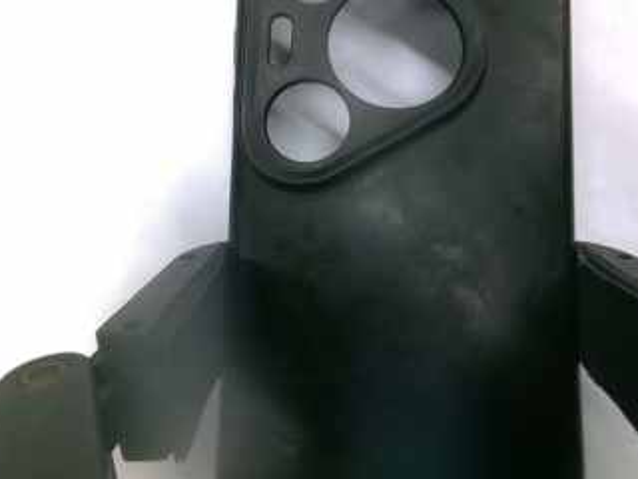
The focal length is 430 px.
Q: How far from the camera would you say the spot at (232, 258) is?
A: 8.3 cm
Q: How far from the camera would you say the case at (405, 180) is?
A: 7.9 cm
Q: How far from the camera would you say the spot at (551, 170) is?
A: 7.6 cm
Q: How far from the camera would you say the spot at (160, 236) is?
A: 10.9 cm
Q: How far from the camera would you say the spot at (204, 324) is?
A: 7.5 cm
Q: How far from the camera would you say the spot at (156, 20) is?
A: 11.3 cm
